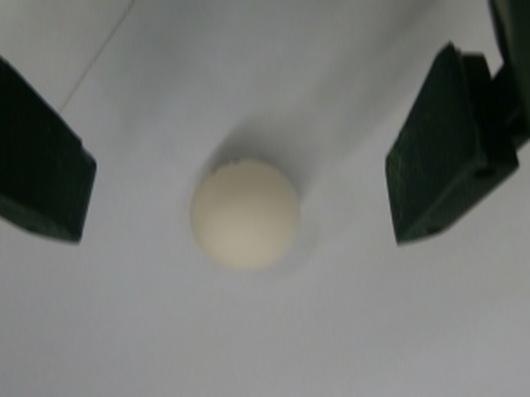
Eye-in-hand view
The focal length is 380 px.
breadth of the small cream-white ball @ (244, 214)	0.04 metres
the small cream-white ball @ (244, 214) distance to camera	0.12 metres
